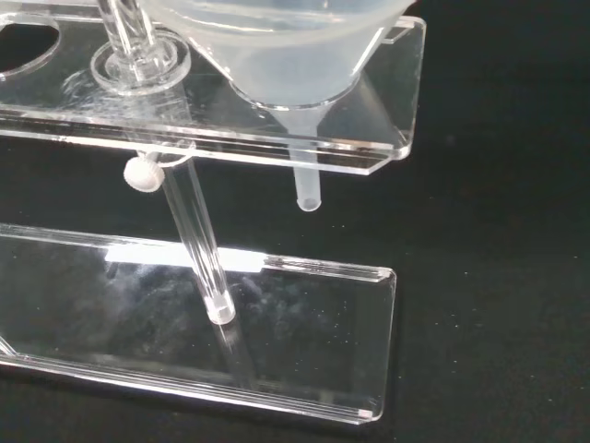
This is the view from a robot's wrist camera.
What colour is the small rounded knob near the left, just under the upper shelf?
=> The small knob is white.
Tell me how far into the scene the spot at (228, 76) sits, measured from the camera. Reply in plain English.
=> Its depth is about 168 mm.
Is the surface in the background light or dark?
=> Dark, almost black
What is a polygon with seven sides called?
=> A heptagon
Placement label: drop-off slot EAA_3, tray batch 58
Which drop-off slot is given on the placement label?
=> The drop-off slot is EAA_3.
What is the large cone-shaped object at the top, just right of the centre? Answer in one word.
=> Funnel
